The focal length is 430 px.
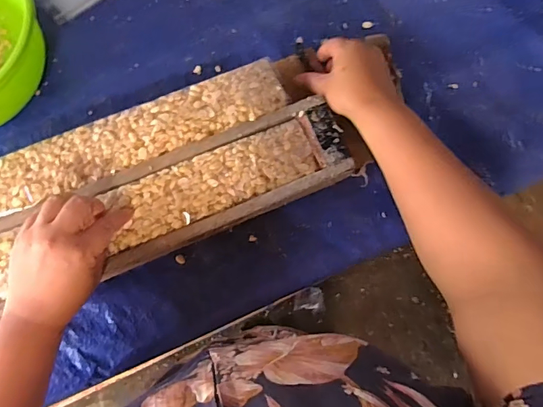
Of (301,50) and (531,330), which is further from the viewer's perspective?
(301,50)

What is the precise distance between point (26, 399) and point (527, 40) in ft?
2.143

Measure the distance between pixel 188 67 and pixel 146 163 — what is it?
152mm

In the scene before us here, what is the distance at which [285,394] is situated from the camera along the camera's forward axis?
255 millimetres

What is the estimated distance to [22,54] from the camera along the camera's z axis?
0.416m

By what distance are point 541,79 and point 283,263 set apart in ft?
1.241

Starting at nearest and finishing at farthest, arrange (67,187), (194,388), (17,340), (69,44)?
(194,388) → (17,340) → (67,187) → (69,44)

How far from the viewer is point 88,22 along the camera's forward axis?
20.37 inches

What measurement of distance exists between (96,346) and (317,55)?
1.305ft

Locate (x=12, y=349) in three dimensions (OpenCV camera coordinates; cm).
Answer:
(-19.8, 11.2, 31.4)

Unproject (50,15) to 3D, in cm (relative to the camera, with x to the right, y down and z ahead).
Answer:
(-26.7, -22.7, 50.9)

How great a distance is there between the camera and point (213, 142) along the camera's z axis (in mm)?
440

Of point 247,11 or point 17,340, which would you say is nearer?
point 17,340

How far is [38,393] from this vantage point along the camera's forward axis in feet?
1.089

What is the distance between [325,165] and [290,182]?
1.66 inches

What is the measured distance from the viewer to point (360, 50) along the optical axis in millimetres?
445

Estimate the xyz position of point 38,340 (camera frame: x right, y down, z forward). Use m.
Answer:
(-0.185, 0.109, 0.329)

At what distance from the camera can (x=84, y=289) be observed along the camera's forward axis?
349 millimetres

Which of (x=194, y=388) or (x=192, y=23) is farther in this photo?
(x=192, y=23)

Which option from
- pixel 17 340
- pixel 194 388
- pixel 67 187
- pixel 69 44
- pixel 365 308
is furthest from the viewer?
pixel 365 308

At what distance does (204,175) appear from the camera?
1.407 ft

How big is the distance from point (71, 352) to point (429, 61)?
514 millimetres

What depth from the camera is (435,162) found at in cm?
38.4
